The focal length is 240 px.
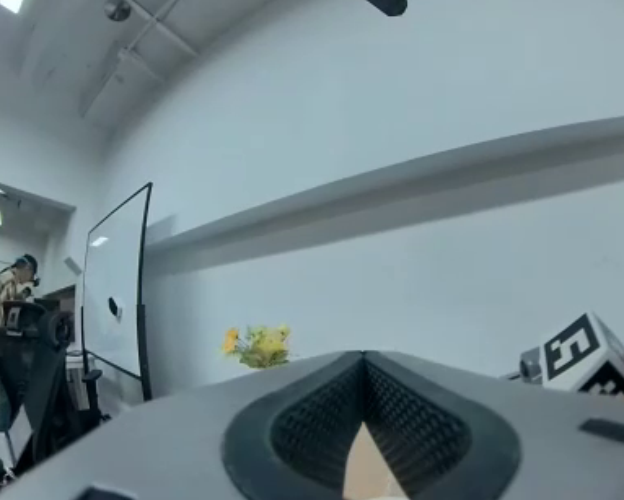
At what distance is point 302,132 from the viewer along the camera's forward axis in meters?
0.855

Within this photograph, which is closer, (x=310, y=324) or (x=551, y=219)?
(x=551, y=219)

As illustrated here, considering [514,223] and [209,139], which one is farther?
[209,139]

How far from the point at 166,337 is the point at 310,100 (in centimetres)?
151.0

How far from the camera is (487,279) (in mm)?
609

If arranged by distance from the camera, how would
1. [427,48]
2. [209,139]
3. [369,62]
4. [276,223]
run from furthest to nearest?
1. [209,139]
2. [276,223]
3. [369,62]
4. [427,48]

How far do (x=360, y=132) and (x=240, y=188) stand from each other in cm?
52.5

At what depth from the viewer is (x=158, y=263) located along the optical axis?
5.001 ft

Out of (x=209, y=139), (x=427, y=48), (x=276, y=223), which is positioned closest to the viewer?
(x=427, y=48)

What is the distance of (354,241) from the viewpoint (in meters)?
0.853

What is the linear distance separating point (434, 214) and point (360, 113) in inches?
16.62

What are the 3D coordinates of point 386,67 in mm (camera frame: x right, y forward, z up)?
(248, 713, 656)

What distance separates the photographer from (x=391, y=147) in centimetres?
66.7

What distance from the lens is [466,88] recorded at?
56.2 cm

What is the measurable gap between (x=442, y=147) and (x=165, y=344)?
5.700ft

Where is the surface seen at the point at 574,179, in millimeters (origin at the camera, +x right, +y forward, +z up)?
(794, 474, 204)

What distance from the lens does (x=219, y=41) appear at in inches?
56.18

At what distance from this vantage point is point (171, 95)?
1599 millimetres

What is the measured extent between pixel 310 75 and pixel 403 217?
0.714m

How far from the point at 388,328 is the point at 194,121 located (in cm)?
147.8

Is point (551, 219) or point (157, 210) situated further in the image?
point (157, 210)

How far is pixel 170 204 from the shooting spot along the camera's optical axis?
125.7 cm

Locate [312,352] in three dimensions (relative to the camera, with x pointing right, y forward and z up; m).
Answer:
(-0.007, 0.892, -0.382)
